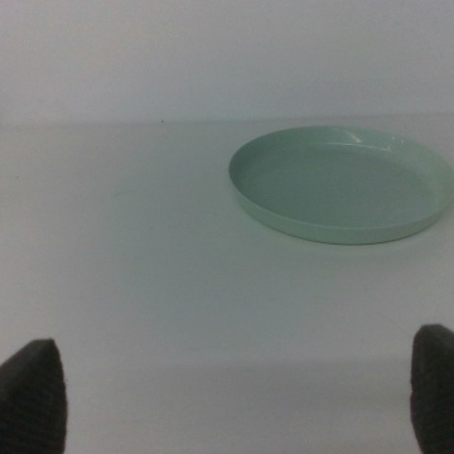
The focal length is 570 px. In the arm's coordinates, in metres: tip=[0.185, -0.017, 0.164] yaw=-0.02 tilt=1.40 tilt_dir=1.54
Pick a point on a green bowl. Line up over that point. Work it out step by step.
Green bowl: at (341, 184)
Going straight down, the gripper lands: below the image
Error right in the image ≈ 0.106 m
Error up in the image ≈ 0.362 m
Image right, in the arm's axes = (cos(yaw), sin(yaw)) = (cos(-0.02), sin(-0.02)) = (1.000, -0.020)
Image up, in the arm's axes = (-sin(yaw), cos(yaw)) = (0.020, 1.000)
Move = error right × image right + error up × image up = 0.106 × (1.000, -0.020) + 0.362 × (0.020, 1.000) = (0.113, 0.360) m
New position = tip + move = (0.185, -0.017) + (0.113, 0.360) = (0.298, 0.343) m
Length of the move = √(0.113² + 0.360²) = 0.377 m
Lined up before the move (within 0.02 m)? 0.377 ≥ 0.02, so no
